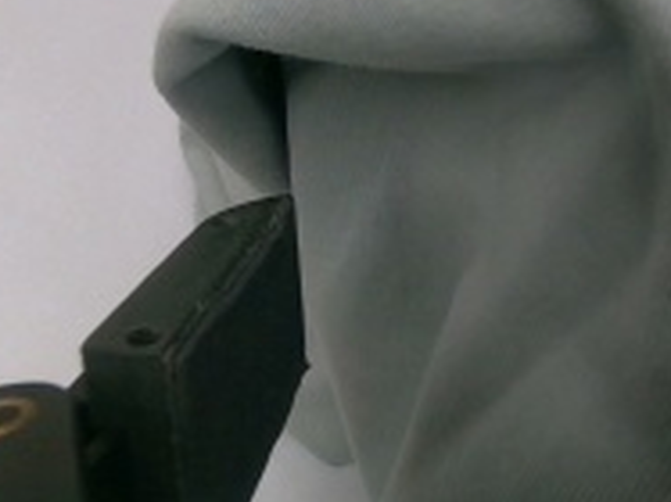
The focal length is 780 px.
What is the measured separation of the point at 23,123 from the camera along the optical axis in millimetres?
235

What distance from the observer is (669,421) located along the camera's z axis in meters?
0.07

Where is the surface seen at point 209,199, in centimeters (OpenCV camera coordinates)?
(-3.4, -1.5, 22.8)

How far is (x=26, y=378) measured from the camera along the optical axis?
227 millimetres

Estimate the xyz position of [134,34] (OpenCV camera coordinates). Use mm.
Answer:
(-57, -64, 236)

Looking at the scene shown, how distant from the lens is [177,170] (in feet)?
0.76

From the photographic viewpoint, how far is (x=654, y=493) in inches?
2.65

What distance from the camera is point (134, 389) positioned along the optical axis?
0.07 m

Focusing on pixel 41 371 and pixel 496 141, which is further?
pixel 41 371

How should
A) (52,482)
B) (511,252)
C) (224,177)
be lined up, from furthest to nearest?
(224,177) → (511,252) → (52,482)

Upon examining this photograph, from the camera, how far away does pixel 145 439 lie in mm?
74

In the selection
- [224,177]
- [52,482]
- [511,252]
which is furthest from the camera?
[224,177]

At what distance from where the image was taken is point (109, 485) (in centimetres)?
7.4

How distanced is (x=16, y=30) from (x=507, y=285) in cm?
20.1

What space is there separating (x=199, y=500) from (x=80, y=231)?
0.543ft

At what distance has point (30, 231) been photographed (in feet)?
0.76

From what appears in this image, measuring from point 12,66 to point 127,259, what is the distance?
66 mm

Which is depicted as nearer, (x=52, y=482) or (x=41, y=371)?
(x=52, y=482)

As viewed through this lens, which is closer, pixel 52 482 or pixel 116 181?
pixel 52 482

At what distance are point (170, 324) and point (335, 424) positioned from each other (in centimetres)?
13.9

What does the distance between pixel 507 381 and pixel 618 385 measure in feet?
0.05

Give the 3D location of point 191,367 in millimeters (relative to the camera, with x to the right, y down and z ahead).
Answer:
(-13, 10, 75)
